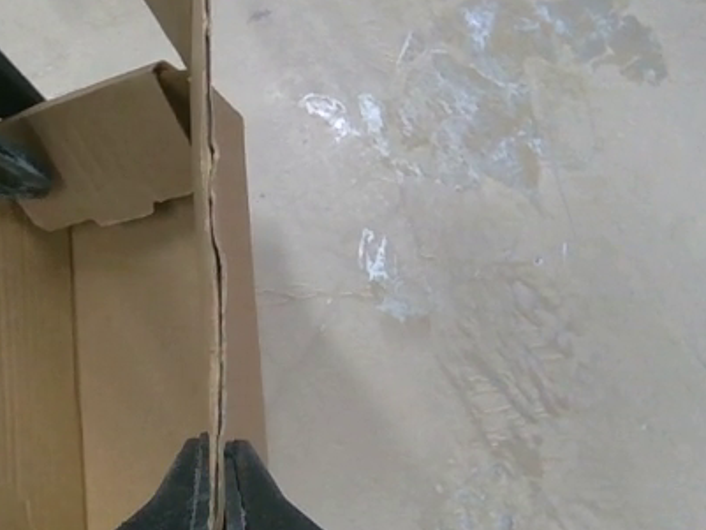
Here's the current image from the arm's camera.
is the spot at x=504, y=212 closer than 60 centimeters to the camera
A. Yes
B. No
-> A
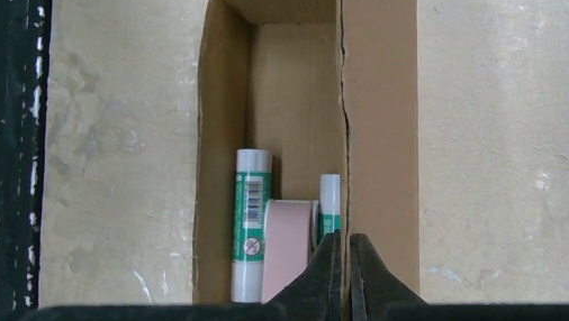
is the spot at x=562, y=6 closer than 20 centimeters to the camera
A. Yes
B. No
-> B
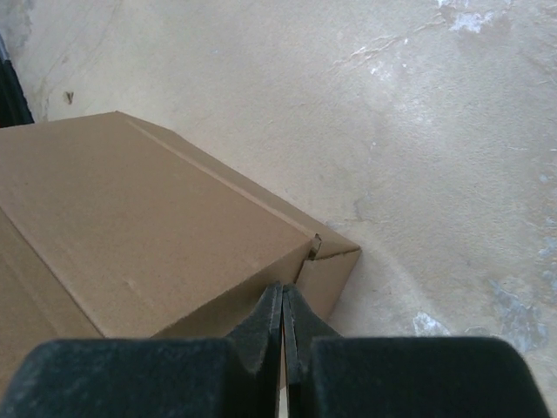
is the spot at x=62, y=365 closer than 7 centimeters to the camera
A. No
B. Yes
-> B
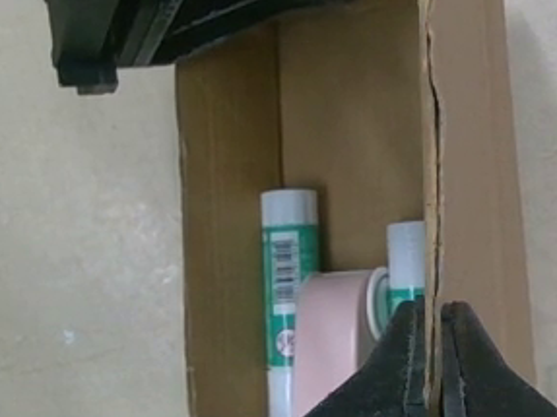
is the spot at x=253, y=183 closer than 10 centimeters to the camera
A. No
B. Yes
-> A
